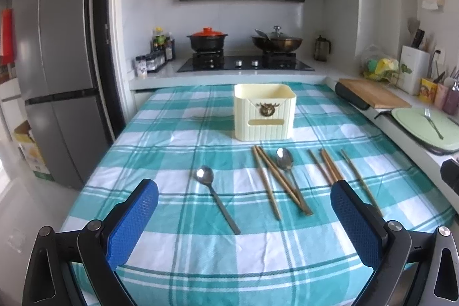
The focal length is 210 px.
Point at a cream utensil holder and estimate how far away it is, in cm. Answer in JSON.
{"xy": [264, 108], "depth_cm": 51.7}
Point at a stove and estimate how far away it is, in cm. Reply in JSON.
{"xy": [212, 60], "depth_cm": 115.8}
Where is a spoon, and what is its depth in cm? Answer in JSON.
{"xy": [204, 173], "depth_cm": 41.7}
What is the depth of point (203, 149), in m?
0.525
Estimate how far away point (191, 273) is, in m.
0.234
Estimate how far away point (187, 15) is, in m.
1.312
